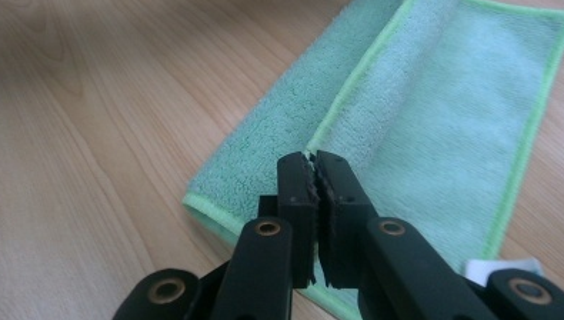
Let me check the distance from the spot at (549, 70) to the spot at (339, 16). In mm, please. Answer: Around 146 millimetres
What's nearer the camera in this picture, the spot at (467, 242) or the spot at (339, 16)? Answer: The spot at (467, 242)
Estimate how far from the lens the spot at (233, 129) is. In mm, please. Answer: Around 183 millimetres
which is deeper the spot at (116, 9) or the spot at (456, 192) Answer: The spot at (116, 9)
